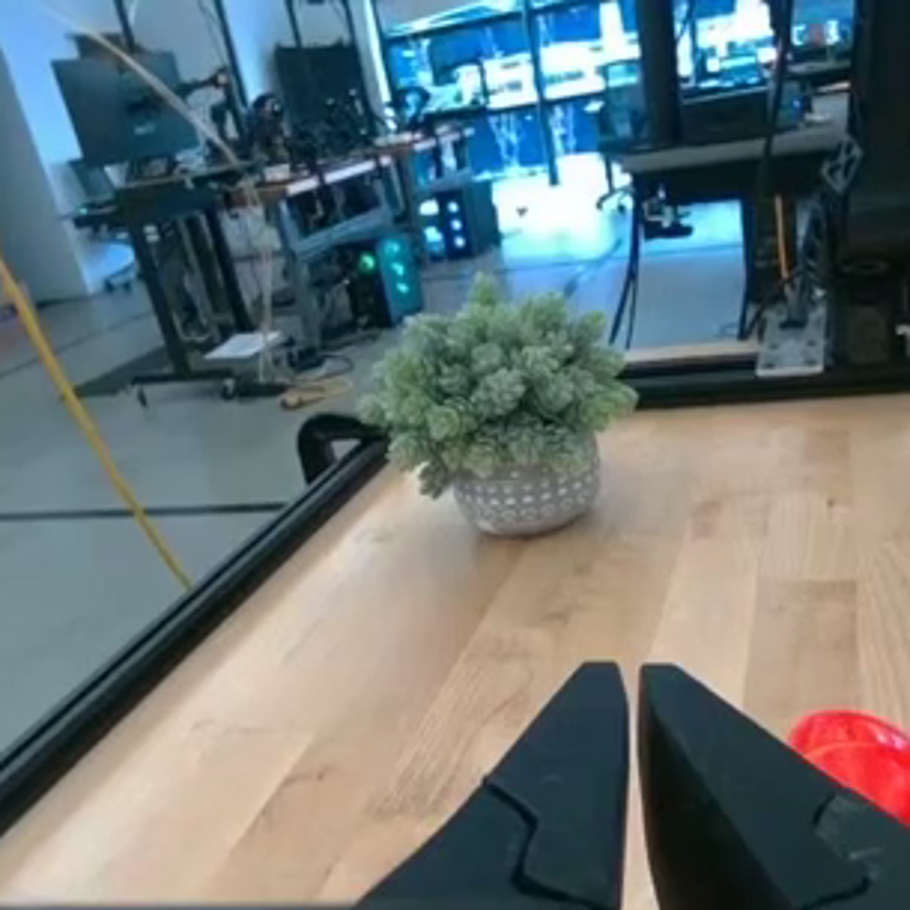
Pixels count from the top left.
Q: Looking from the camera, where would a wedge on the red toy fruit seen at [854, 747] stop it from drifting sideways into the fuzzy pale-green potted plant, right or left?
A: left
Q: Which direction, left or right in the image, do you nudge the fuzzy pale-green potted plant to move it nearer the red toy fruit seen at [854, 747]?
A: right
